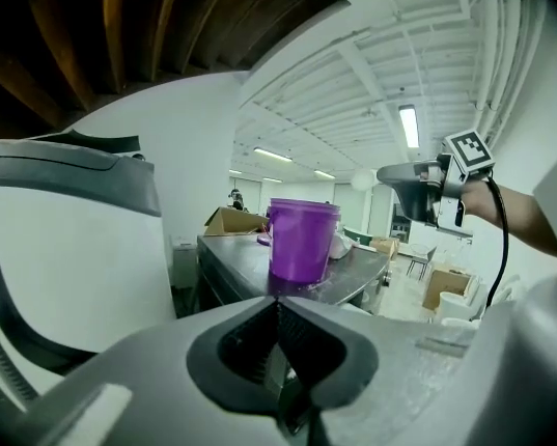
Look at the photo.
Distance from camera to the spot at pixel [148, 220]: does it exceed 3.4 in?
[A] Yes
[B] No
A
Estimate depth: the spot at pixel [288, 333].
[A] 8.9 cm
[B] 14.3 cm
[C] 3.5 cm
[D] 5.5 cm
A
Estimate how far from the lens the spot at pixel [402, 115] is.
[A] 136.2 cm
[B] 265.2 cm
A
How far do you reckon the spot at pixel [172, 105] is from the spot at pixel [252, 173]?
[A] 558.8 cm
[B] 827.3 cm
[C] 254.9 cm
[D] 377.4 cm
D
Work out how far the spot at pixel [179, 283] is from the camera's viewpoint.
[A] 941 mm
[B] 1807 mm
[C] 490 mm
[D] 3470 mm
A
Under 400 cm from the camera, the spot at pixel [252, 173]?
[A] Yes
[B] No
B
